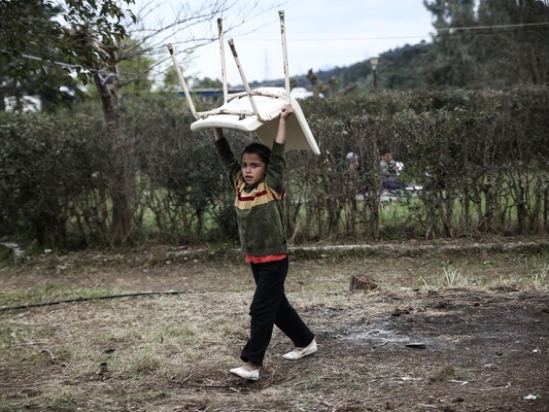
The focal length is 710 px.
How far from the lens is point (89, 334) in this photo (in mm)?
6399

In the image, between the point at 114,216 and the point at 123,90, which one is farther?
the point at 123,90

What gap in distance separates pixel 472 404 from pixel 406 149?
675 cm

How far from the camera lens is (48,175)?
10.9 metres

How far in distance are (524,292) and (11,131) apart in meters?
8.15

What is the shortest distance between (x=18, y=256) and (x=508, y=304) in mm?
7423

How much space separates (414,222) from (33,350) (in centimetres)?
638

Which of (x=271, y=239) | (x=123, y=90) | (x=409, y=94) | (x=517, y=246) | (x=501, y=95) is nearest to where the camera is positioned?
(x=271, y=239)

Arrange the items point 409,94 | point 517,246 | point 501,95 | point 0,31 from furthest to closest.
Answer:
point 409,94
point 501,95
point 517,246
point 0,31

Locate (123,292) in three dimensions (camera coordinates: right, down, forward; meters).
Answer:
(-1.81, 1.03, 8.48)

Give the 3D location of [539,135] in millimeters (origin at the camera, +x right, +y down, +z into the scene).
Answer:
(4145, -1105, 11183)

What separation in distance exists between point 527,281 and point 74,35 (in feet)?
17.5

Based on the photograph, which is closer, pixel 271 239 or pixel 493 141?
pixel 271 239

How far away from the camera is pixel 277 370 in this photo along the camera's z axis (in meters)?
5.15

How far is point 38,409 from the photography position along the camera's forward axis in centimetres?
448

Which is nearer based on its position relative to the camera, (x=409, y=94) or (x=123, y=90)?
(x=409, y=94)

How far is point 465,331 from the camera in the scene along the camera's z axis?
5811 mm

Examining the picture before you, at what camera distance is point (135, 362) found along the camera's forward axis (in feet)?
17.7

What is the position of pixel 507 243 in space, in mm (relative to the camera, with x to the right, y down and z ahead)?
(3297, 532, 10109)

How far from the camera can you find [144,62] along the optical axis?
20107mm

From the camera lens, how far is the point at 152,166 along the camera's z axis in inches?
428

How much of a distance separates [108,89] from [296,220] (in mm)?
3715

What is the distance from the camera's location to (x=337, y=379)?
485 centimetres
